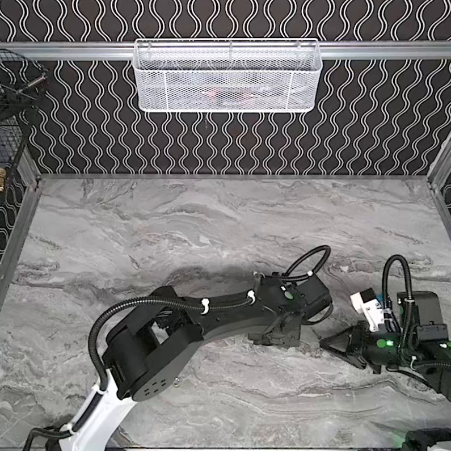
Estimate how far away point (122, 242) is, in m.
1.080
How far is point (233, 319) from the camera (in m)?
0.581
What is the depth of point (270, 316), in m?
0.636
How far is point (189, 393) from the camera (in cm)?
84.8
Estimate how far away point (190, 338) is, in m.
0.510
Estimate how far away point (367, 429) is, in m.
0.814
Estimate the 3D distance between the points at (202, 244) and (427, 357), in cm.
58.2
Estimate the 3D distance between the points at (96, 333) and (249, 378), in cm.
46.3
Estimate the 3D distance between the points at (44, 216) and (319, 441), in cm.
85.1
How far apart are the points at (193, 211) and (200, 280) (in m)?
0.218
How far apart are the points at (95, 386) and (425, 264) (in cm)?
84.3
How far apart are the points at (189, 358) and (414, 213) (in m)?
0.874
